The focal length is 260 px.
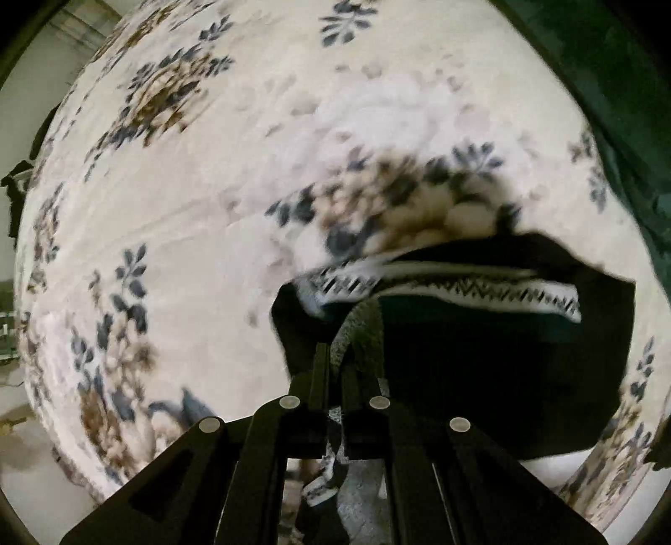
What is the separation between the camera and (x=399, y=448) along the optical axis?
58mm

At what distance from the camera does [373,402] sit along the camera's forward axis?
79 mm

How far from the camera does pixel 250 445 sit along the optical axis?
0.192 ft

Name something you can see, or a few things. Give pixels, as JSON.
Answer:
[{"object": "floral blanket", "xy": [210, 210]}, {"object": "striped garment", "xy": [482, 336]}]

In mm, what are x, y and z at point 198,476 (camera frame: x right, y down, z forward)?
(-33, 49, 45)

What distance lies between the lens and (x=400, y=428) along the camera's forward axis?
0.066 metres

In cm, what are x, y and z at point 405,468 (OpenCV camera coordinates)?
(1.9, 4.6, 5.1)

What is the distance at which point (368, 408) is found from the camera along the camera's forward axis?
7.7cm

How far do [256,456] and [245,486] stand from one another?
0.035 ft

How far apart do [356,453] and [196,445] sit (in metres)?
0.048

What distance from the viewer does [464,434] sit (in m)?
0.061

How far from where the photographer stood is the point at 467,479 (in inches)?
1.75

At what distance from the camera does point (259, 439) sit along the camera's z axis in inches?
2.42
